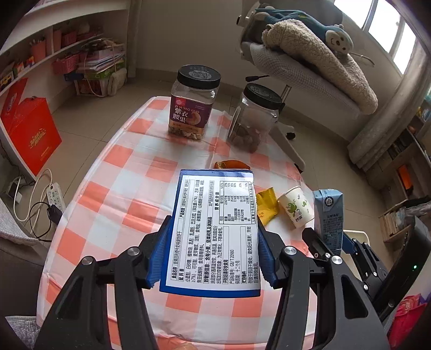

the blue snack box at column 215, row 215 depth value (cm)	10.4
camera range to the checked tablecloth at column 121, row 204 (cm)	27.7
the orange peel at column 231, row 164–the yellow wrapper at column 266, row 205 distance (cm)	11.8
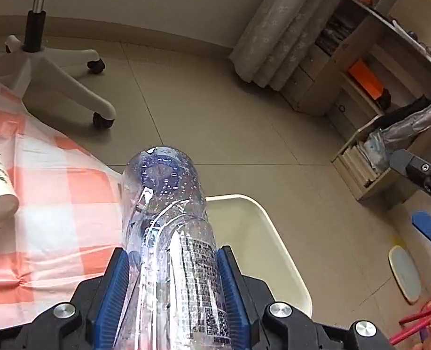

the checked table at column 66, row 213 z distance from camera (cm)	29.5
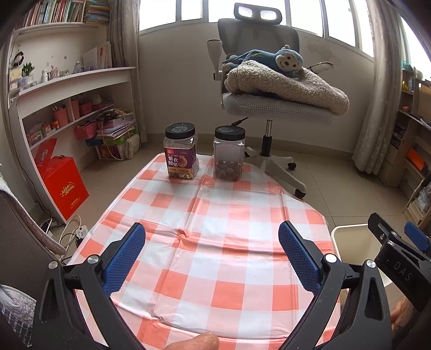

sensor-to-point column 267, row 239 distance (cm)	34.9
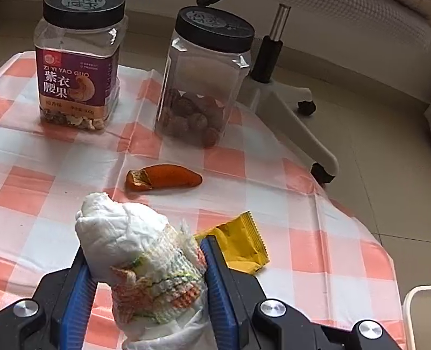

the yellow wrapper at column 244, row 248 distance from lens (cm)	33.7
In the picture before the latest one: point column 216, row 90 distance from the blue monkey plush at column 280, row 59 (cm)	76.9
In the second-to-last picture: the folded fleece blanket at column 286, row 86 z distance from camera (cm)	47.6
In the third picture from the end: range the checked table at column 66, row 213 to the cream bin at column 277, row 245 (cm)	30.1
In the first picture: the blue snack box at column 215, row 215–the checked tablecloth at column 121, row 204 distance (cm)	24.6
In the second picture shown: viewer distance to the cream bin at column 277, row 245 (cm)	42.4
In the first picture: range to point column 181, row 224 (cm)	10.1
